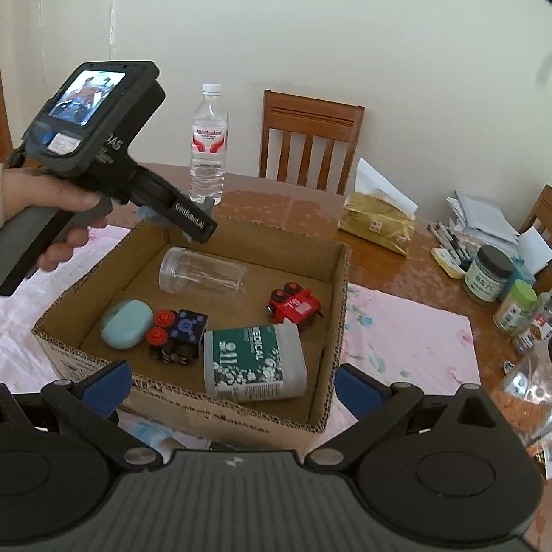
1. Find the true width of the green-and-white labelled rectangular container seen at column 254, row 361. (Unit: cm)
around 8.3 cm
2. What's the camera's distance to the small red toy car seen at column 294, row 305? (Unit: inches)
around 12.7 in
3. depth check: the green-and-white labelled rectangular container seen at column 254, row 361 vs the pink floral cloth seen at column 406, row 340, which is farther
the pink floral cloth
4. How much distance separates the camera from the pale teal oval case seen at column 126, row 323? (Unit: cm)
around 30.2 cm
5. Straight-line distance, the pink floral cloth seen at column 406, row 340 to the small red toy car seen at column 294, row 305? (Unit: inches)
around 6.3 in
